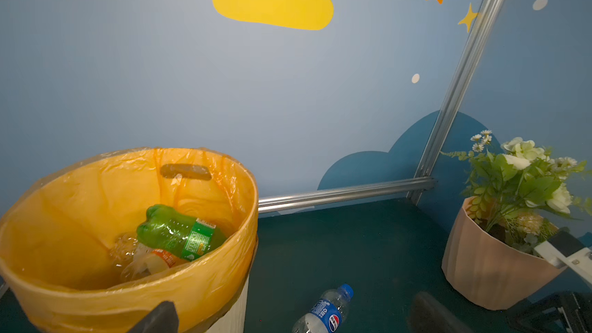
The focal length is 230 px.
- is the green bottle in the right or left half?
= left
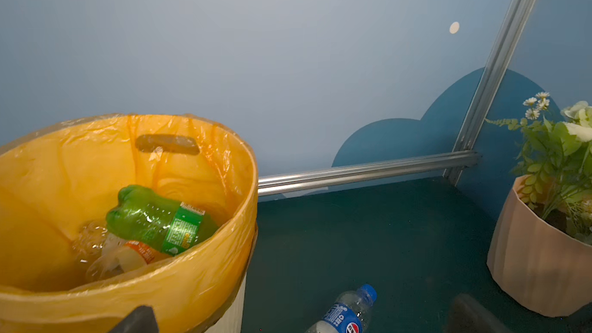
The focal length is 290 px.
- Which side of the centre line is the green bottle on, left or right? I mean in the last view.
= left
